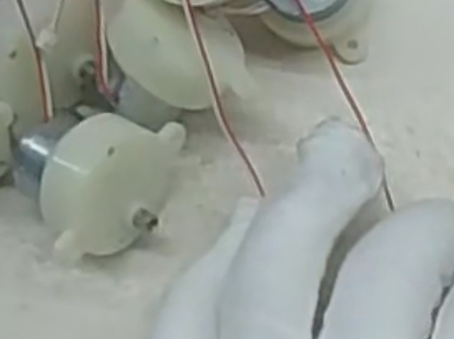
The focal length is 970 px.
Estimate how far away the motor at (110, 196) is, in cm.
23.4
